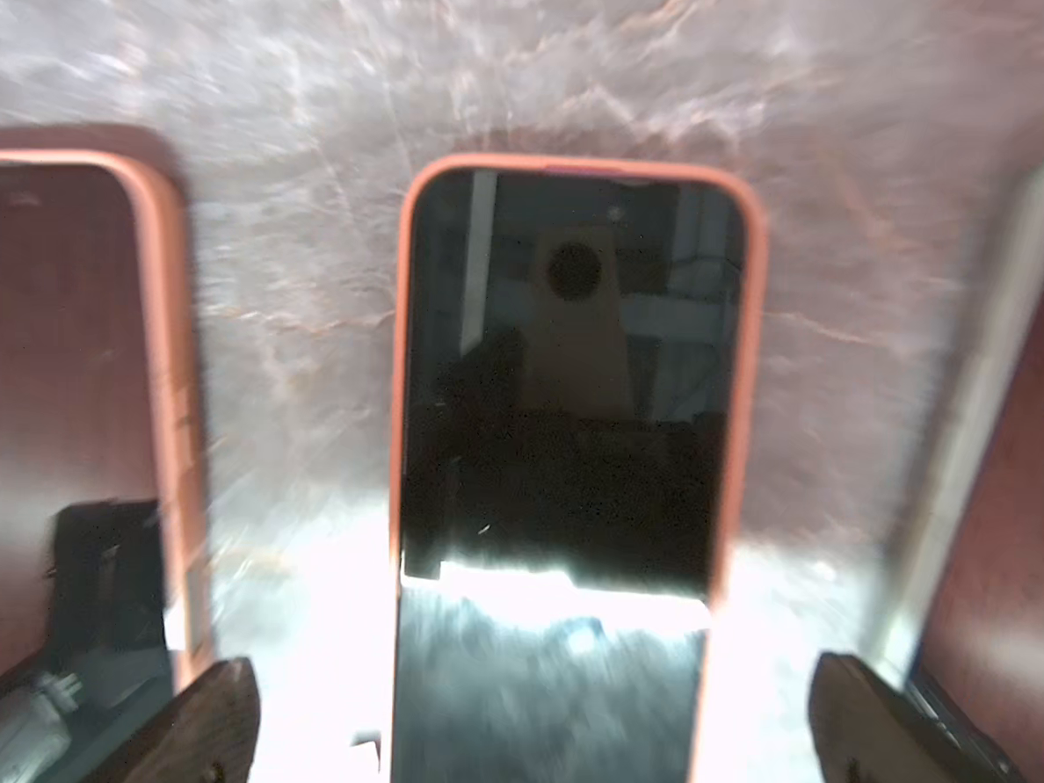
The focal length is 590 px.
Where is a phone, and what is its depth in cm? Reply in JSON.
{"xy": [579, 289], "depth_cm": 12.7}
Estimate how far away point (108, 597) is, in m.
0.14
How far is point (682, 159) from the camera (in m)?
0.13
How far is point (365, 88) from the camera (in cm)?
13.3
